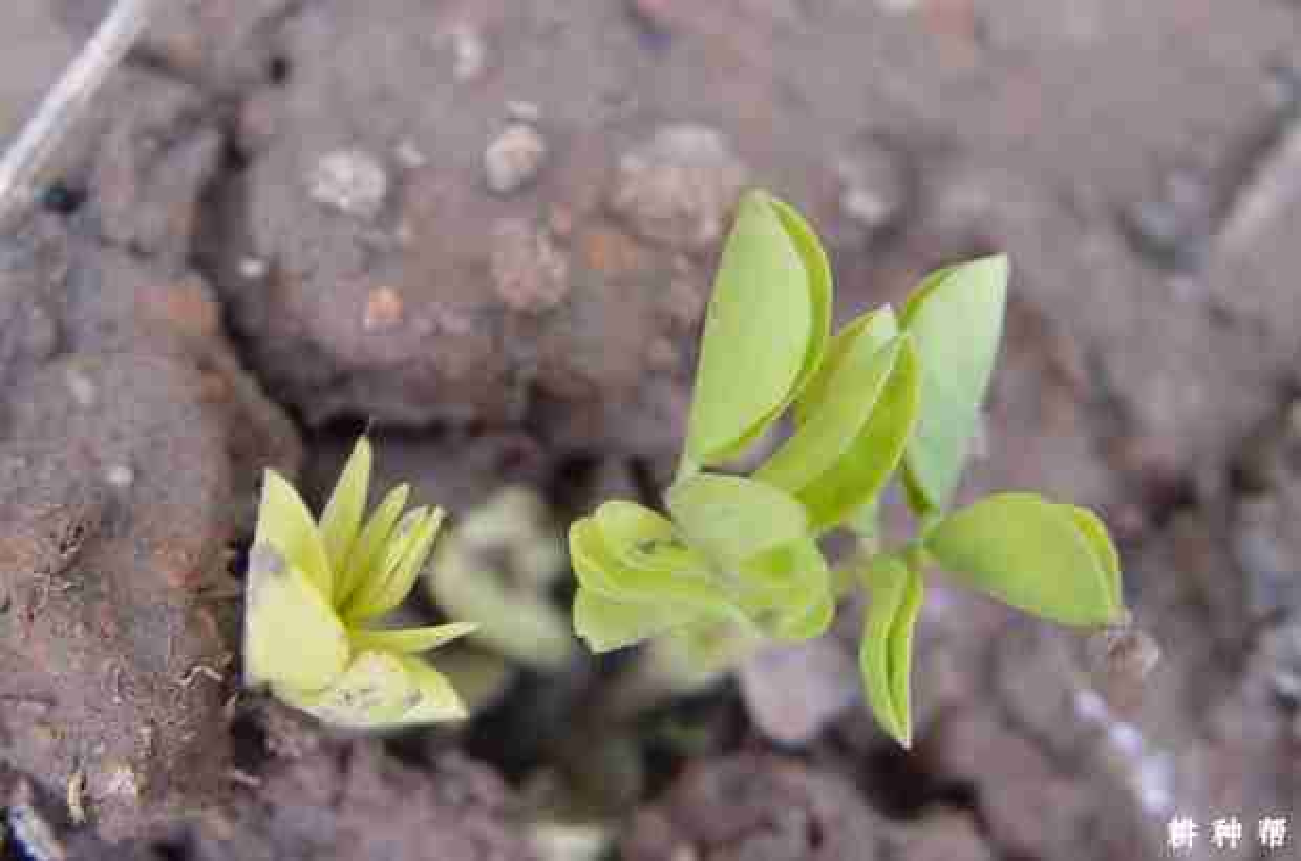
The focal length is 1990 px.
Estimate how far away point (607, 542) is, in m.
0.108
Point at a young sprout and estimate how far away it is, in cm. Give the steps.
Pixel: (834, 473)
Edges: (573, 528), (1094, 515)
Apparent size = √((1094 − 573)² + (528 − 515)²) = 521 px
True size ≈ 2.8 cm
Depth = focal length × true size ÷ apparent size = 1990 × 2.8 ÷ 521 = 10.7 cm
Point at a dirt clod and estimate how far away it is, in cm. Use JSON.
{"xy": [527, 267], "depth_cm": 13.1}
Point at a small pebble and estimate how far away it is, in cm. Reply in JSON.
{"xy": [678, 185], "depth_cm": 13.6}
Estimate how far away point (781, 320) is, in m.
0.105
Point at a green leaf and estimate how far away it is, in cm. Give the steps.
Pixel: (756, 330)
Edges: (722, 460), (787, 208)
Apparent size = √((787 − 722)² + (460 − 208)²) = 260 px
True size ≈ 1.4 cm
Depth = focal length × true size ÷ apparent size = 1990 × 1.4 ÷ 260 = 10.7 cm
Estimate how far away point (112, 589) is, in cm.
11.1
